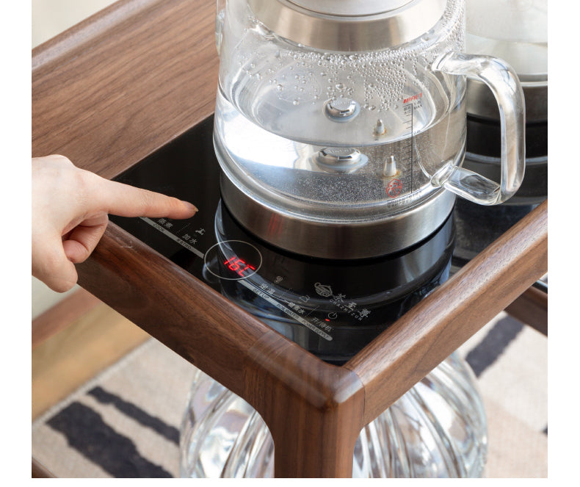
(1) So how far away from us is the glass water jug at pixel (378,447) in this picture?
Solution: 102.0 centimetres
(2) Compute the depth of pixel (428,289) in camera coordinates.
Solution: 72.1 centimetres
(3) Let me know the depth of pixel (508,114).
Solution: 68.2 centimetres
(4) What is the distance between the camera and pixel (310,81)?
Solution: 72.3 centimetres
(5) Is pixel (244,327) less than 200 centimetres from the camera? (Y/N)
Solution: Y
